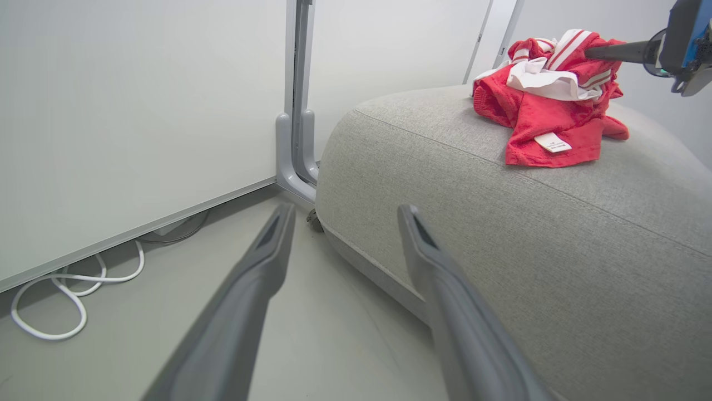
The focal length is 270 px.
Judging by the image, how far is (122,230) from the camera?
46.8cm

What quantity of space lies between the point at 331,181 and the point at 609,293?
1.203ft

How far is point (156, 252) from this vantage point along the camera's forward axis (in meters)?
0.54

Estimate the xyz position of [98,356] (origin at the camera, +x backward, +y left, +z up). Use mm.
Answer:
(-371, 375, -239)

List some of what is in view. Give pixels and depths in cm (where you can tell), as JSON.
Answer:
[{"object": "grey metal post", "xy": [299, 83], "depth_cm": 63.6}, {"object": "loose white cable", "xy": [49, 336]}]

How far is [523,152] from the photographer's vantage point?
0.29 meters

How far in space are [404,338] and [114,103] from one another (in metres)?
0.59

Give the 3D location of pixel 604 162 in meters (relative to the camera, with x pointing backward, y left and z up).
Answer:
(-0.288, -0.273, 0.032)

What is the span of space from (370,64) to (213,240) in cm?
63.1

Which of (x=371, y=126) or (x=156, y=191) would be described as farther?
(x=156, y=191)

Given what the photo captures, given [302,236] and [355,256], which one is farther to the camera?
[302,236]

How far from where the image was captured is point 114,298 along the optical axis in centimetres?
44.8

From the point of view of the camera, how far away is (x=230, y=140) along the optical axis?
56.0 centimetres

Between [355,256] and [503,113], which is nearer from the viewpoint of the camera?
[503,113]

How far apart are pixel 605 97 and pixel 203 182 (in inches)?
26.74

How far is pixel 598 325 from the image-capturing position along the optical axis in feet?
0.81

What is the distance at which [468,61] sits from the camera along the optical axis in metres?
1.36

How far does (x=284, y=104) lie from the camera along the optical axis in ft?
2.06
